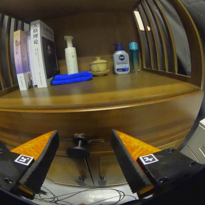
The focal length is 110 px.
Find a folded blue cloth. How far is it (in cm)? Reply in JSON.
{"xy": [72, 77], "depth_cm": 35.8}
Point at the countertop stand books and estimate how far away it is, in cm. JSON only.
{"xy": [36, 56], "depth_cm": 31.1}
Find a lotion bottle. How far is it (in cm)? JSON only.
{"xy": [121, 61], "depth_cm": 39.4}
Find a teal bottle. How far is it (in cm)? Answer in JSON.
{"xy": [134, 57], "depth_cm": 38.8}
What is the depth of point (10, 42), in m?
0.323
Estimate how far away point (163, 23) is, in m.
0.225
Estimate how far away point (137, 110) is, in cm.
15.5
